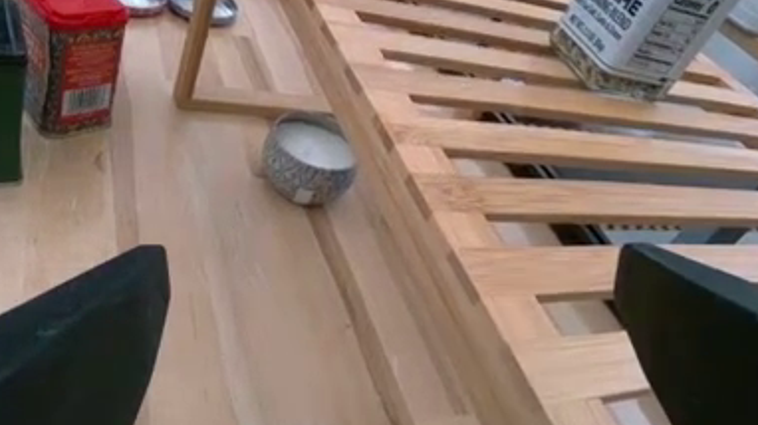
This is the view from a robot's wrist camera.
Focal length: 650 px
- the red-capped jar distance from lens: 13 inches
- jaw alignment to the red-capped jar: left by 6 inches, then up by 1 inch
